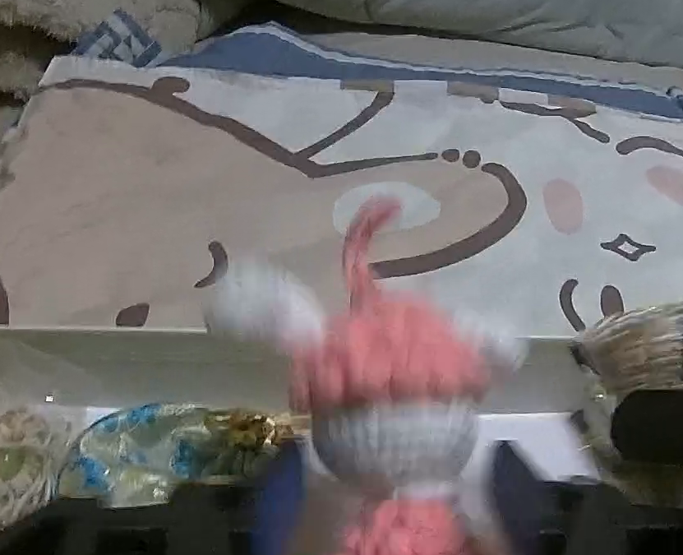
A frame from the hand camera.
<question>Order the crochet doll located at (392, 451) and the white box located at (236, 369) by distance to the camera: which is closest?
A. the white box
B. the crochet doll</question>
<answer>B</answer>
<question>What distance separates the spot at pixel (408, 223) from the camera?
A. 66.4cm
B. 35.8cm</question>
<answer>B</answer>
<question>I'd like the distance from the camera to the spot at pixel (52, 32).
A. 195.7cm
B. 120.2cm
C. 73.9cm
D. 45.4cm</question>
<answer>D</answer>
